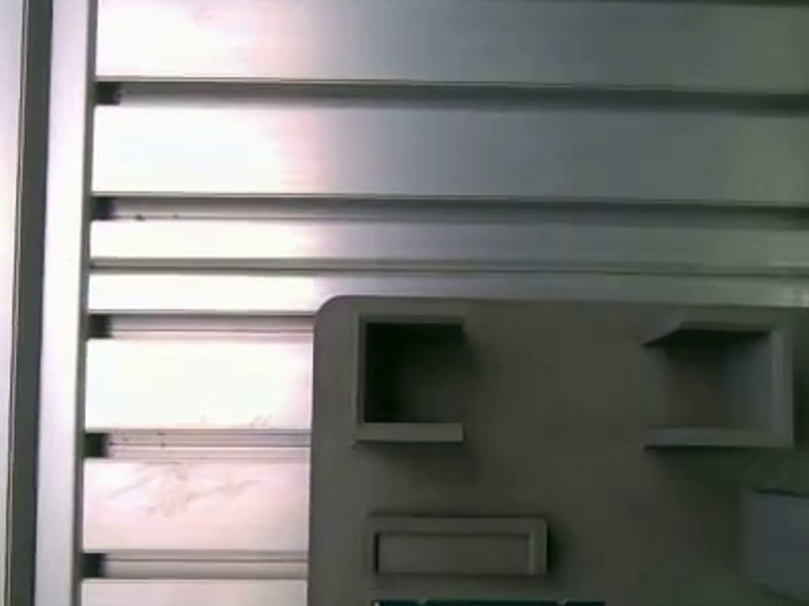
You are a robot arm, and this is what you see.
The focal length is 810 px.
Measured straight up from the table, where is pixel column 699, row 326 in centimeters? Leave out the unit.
4.2
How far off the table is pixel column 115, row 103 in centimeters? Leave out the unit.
0.0
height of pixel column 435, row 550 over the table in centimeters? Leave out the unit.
1.6
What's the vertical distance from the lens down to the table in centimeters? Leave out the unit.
27.1
